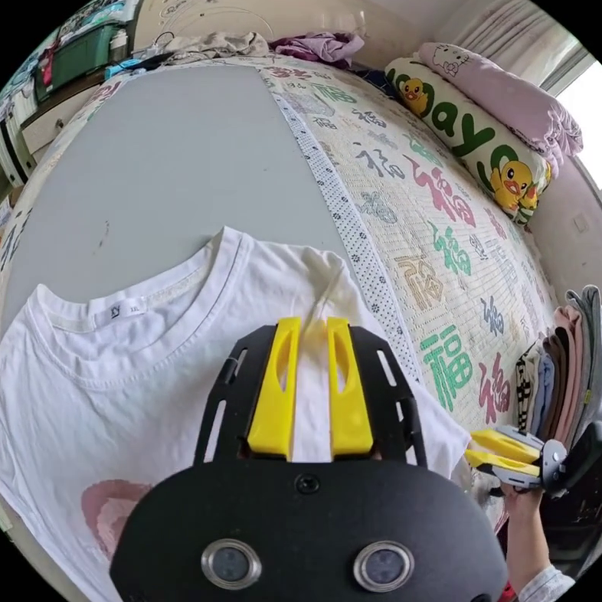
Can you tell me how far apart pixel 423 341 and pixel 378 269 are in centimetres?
10.8

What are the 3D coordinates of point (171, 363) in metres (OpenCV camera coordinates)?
(-0.106, 0.049, 0.152)

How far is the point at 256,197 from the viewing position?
241 millimetres

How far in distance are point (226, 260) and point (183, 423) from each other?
145mm

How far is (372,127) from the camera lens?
0.468 meters

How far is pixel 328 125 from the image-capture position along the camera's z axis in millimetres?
396

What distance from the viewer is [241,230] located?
218mm

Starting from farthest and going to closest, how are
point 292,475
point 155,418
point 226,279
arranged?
1. point 226,279
2. point 155,418
3. point 292,475

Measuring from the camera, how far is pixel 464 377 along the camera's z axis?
0.795 ft

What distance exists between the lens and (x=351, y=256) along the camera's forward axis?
249 millimetres

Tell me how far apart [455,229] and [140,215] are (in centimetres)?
53.9

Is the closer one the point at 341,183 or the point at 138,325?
the point at 138,325

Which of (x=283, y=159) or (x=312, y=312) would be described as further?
(x=283, y=159)

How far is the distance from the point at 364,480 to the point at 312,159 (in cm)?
38.2

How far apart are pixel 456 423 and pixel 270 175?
41.6 cm

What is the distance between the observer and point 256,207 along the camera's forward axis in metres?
0.236

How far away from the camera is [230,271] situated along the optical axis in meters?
0.191

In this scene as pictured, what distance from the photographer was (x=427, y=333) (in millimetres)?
248

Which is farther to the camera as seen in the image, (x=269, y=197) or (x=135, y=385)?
(x=269, y=197)

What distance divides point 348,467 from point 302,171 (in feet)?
1.099

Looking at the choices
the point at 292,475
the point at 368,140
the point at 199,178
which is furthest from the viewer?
the point at 368,140

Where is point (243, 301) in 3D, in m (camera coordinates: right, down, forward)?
(-0.051, 0.000, 0.187)

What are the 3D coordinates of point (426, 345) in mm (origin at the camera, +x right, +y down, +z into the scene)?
(160, 55, 241)
